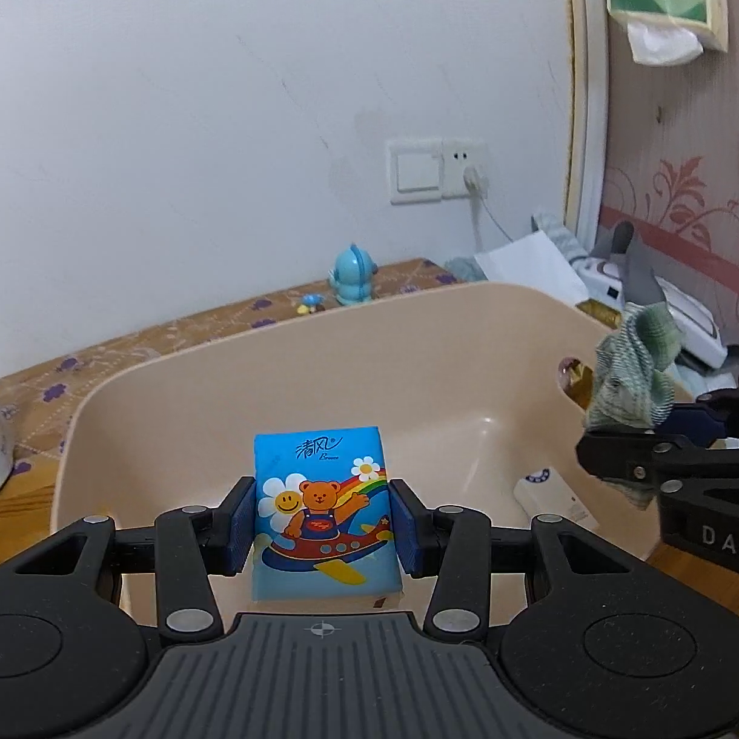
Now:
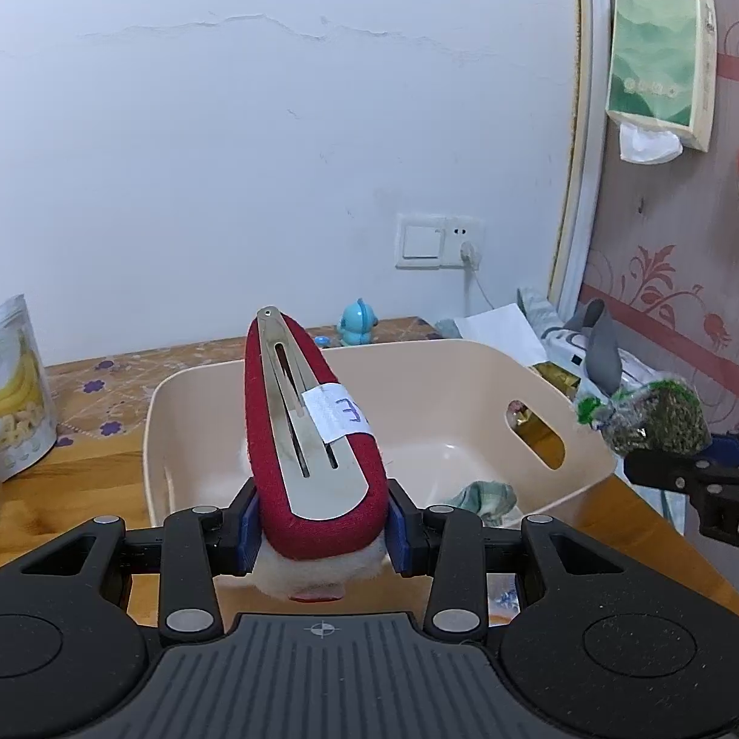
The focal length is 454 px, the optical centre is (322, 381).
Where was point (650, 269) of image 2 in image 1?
[677, 185]
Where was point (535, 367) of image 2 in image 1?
[580, 308]
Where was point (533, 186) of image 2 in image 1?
[536, 100]
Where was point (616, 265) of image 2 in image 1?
[638, 182]
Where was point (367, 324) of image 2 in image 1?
[366, 274]
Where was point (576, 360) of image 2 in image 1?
[613, 293]
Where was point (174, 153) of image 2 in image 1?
[108, 108]
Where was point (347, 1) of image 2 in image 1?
out of view
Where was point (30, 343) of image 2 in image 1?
out of view
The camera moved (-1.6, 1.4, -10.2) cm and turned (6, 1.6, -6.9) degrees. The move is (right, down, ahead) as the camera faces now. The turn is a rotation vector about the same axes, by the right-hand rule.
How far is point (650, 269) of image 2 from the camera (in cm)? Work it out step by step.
Same point in image 1: (677, 185)
Lens distortion: too large to triangulate
Estimated depth ≈ 64.4 cm
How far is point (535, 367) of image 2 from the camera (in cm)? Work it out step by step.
Same point in image 1: (580, 308)
Lens distortion: too large to triangulate
Estimated depth ≈ 46.5 cm
